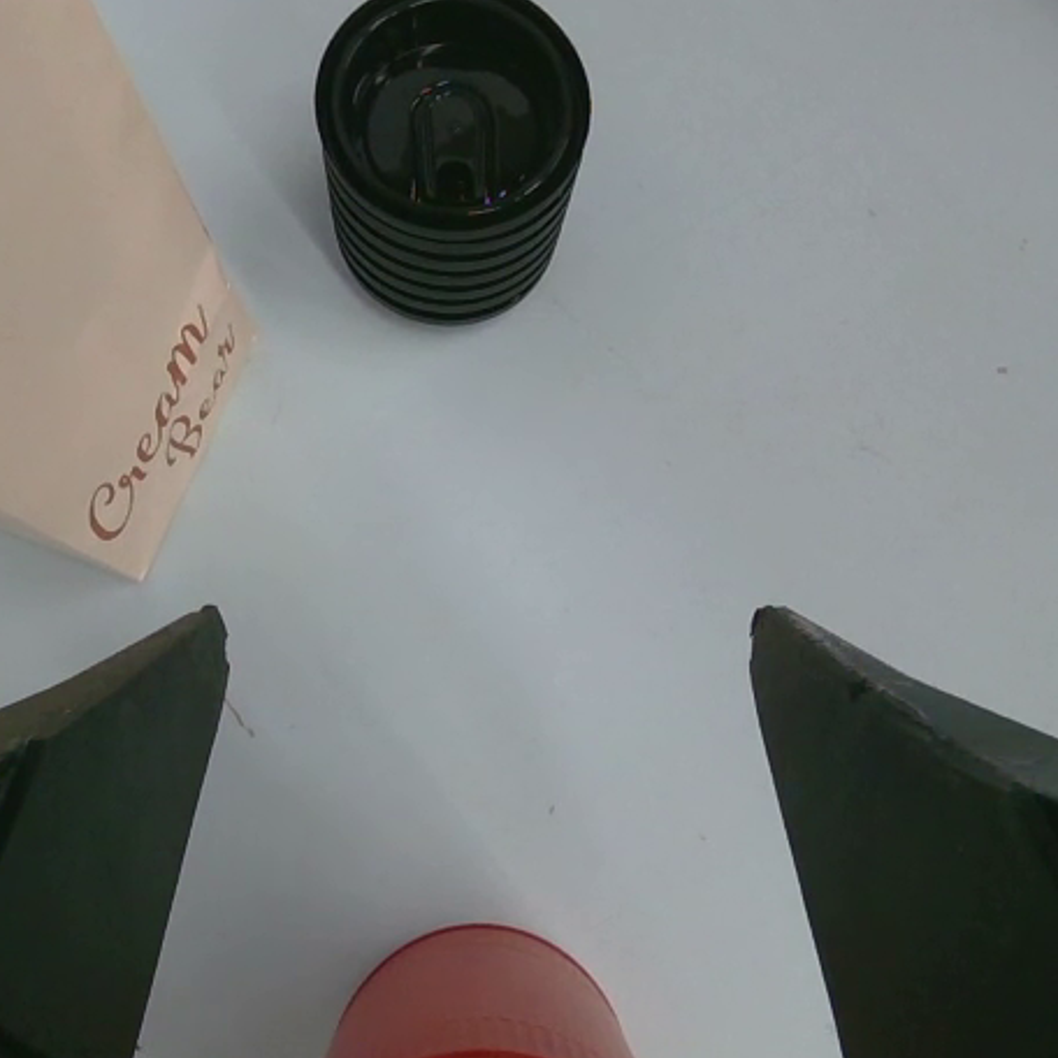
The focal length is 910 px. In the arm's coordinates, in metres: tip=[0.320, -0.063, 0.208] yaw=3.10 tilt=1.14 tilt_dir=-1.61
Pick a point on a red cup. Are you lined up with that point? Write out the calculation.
Red cup: pixel (474, 998)
Where the gripper would land, going straight down: (494, 708)
Error right in the picture ≈ -0.005 m
Error up in the picture ≈ -0.079 m
Picture right, in the arm's axes = (cos(yaw), sin(yaw)) = (cos(3.10), sin(3.10)) = (-0.999, 0.042)
Picture up, in the arm's axes = (-sin(yaw), cos(yaw)) = (-0.042, -0.999)
Move = error right × picture right + error up × picture up = -0.005 × (-0.999, 0.042) + (-0.079) × (-0.042, -0.999) = (0.008, 0.079) m
Goal = tip + move = (0.320, -0.063) + (0.008, 0.079) = (0.328, 0.016) m
Length of the move = √(0.008² + 0.079²) = 0.079 m
Lined up (within 0.02 m)? 0.079 ≥ 0.02, so no
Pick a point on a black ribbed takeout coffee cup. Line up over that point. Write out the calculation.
Black ribbed takeout coffee cup: pixel (453, 91)
Where the gripper would land, going straight down: (494, 708)
Error right in the picture ≈ -0.012 m
Error up in the picture ≈ 0.205 m
Picture right, in the arm's axes = (cos(yaw), sin(yaw)) = (cos(3.10), sin(3.10)) = (-0.999, 0.042)
Picture up, in the arm's axes = (-sin(yaw), cos(yaw)) = (-0.042, -0.999)
Move = error right × picture right + error up × picture up = -0.012 × (-0.999, 0.042) + 0.205 × (-0.042, -0.999) = (0.003, -0.205) m
Goal = tip + move = (0.320, -0.063) + (0.003, -0.205) = (0.323, -0.268) m
Length of the move = √(0.003² + (-0.205)²) = 0.205 m
Lined up before moving (within 0.02 m)? 0.205 ≥ 0.02, so no
